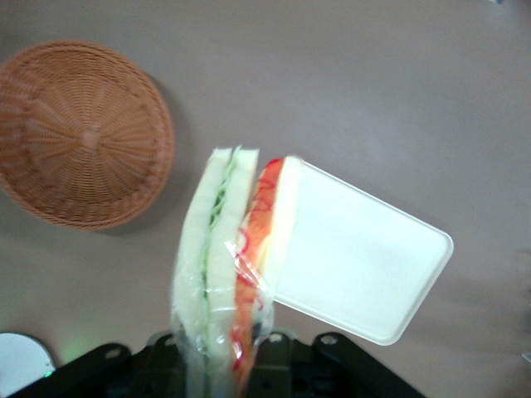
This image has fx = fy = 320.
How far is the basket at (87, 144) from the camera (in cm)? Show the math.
Actual size ≈ 29.1 cm
Edge pixels: (87, 42), (87, 229)
Size in the image = 229 - 42 = 187 px
Distance = focal length × actual size / size in the image = 320 × 29.1 / 187 = 49.8 cm
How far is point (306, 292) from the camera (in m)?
0.63
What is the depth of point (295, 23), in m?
0.54
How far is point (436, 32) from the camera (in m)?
0.56
